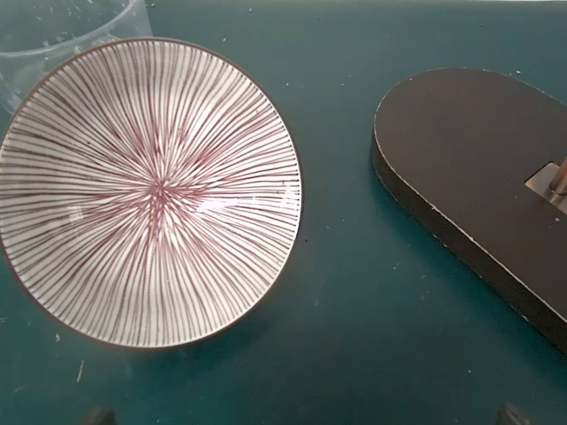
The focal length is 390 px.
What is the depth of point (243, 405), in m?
0.157
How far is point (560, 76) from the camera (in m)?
0.288
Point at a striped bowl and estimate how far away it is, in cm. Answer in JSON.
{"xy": [146, 191], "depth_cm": 16.5}
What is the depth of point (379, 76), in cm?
29.2
